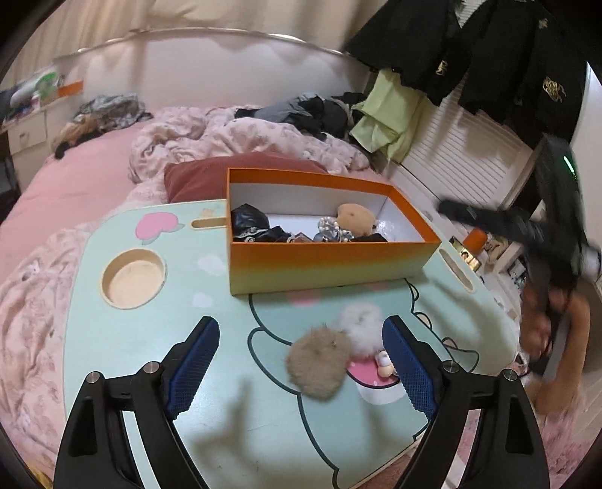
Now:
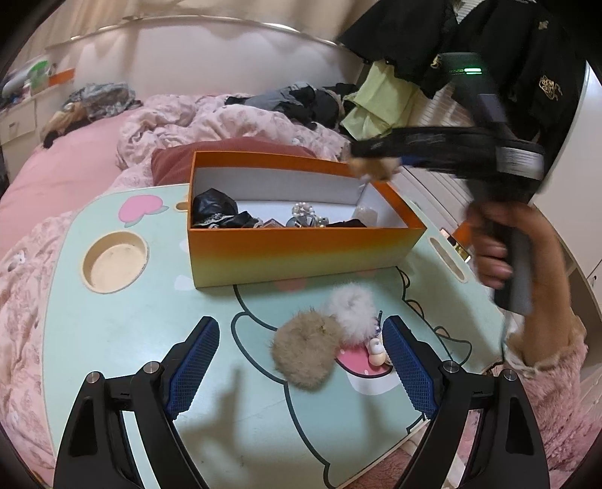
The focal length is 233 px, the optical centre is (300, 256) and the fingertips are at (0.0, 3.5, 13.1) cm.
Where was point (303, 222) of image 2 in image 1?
[329, 236]
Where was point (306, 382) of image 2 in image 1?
[318, 393]
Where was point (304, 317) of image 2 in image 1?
[317, 333]
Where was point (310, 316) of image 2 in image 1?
[322, 332]
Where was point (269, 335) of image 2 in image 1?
[284, 350]
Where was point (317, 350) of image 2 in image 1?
[328, 363]
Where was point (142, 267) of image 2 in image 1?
[160, 284]
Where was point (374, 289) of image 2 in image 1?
[384, 302]
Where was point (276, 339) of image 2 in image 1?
[290, 353]
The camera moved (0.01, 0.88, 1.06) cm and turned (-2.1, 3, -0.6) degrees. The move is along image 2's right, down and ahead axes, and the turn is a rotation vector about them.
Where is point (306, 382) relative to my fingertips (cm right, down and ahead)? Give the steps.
Match in image 1: (318, 393)
Lens distortion: too large to triangulate
Estimated depth ≈ 13.9 cm
Right of the camera ≈ 0.4 cm
Down from the camera ≈ 8.4 cm
Offset = (right, down, depth) - fingertips = (0.4, 8.4, 13.9) - (0.0, 3.5, 13.1) = (0.4, 4.9, 0.8) cm
Between the fingers? no
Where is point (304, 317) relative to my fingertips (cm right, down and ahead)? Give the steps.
Match in image 1: (317, 333)
Lens distortion: small
Without the rotation = (317, 333) rotated by (2.1, -3, 0.6) degrees = (304, 324)
Shift in y = 324 - 317 = 7 px, too small to triangulate
Estimated depth ≈ 16.7 cm
Right of the camera = (x - centre x) × depth / focal length = (304 - 300) × 16.7 / 233 = 0.3 cm
Down from the camera = (y - centre y) × depth / focal length = (317 - 256) × 16.7 / 233 = 4.4 cm
Offset = (right, down, depth) - fingertips = (0.3, 4.4, 16.7) - (0.0, 3.5, 13.1) = (0.3, 0.9, 3.6) cm
Between the fingers? no
